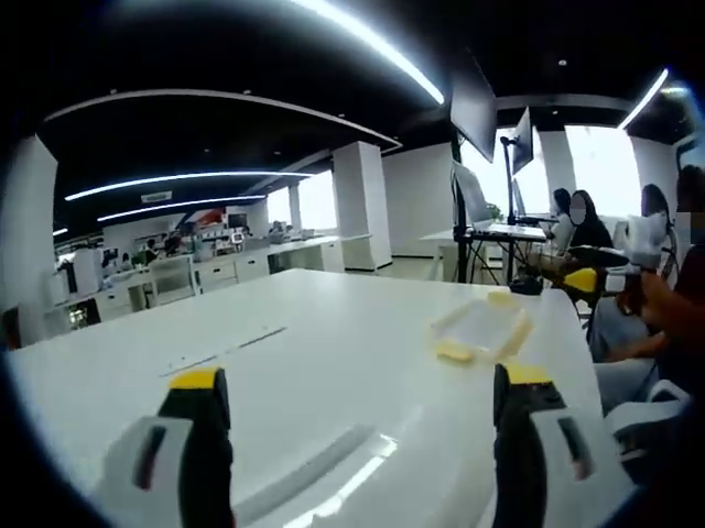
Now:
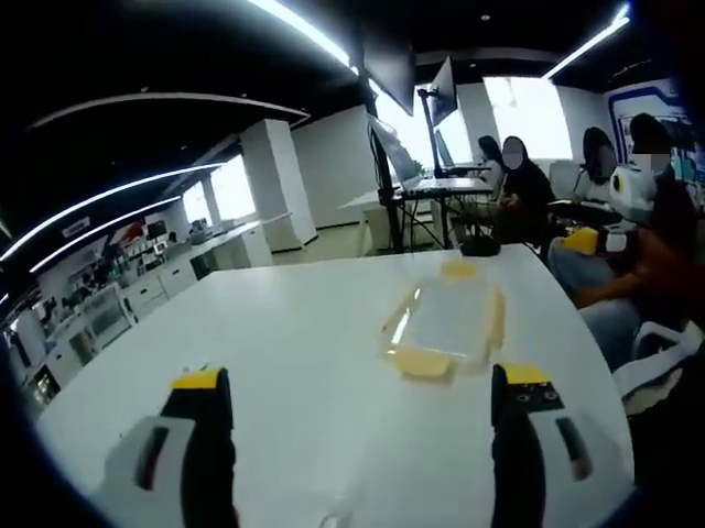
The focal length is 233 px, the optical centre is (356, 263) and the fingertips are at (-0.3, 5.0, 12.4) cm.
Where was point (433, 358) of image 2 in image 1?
[464, 347]
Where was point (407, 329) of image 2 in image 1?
[451, 329]
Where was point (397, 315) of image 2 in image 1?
[445, 320]
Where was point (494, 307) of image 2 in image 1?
[519, 327]
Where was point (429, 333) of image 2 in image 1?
[466, 334]
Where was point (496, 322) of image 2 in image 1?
[517, 337]
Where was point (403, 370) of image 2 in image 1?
[440, 351]
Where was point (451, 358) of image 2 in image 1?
[476, 349]
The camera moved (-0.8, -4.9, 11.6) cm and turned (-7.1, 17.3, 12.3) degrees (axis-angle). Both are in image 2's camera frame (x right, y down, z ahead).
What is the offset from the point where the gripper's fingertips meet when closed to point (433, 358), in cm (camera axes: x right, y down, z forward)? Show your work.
Same point in image 1: (464, 347)
Lens distortion: noticeable, but triangulation still works here
With the camera's turn undone = (464, 347) rotated by (7.1, -17.3, -12.3) degrees = (396, 295)
Shift in y = 295 - 358 = -63 px
Pixels from centre = 295 - 263 = 32 px
Depth = (focal length · move down - pixels from centre · move ahead) / shift = (233 · (-4.9) - 32 · 11.6) / (-63) = (-1141.7 - 371.2) / (-63) = -1512.9 / (-63) = 24.0 cm
Right of the camera ≈ 8.8 cm
Down from the camera ≈ 10.9 cm
From the fingertips = (right, down, depth) - fingertips = (8.8, 10.9, 24.0) - (-0.3, 5.0, 12.4) = (9.1, 5.9, 11.6) cm
Is that point where the fingertips would close? no
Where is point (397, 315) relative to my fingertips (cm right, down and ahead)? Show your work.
Same point in image 1: (445, 320)
Lens distortion: small
With the camera's turn undone = (445, 320) rotated by (7.1, -17.3, -12.3) degrees = (376, 276)
Shift in y = 276 - 315 = -39 px
Pixels from centre = 276 - 263 = 13 px
Depth = (focal length · move down - pixels from centre · move ahead) / shift = (233 · (-4.9) - 13 · 11.6) / (-39) = (-1141.7 - 150.8) / (-39) = -1292.5 / (-39) = 33.1 cm
Right of the camera ≈ 5.9 cm
Down from the camera ≈ 7.6 cm
From the fingertips = (right, down, depth) - fingertips = (5.9, 7.6, 33.1) - (-0.3, 5.0, 12.4) = (6.2, 2.6, 20.7) cm
Is that point where the fingertips would close? no
